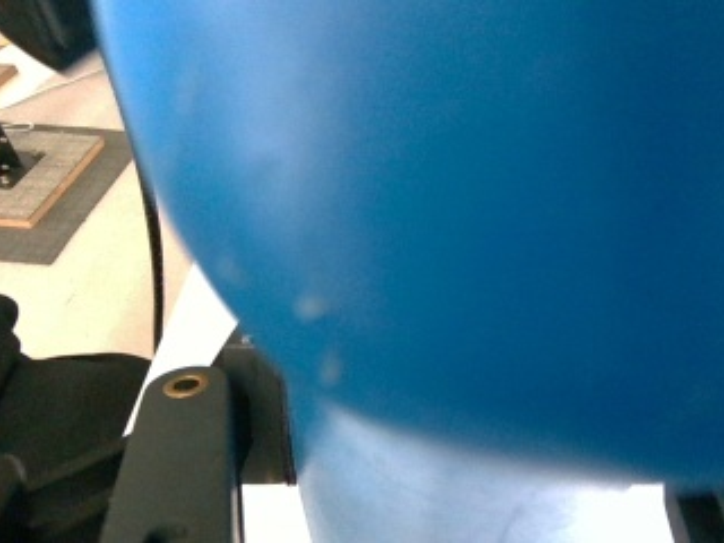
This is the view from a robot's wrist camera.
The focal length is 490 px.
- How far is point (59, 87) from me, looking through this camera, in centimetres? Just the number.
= 204.7
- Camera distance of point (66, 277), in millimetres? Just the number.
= 1272
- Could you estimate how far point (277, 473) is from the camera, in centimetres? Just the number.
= 8.9
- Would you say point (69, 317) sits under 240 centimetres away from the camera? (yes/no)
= Yes
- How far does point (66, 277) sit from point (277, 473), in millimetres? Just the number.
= 1391
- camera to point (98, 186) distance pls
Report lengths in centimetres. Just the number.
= 155.0
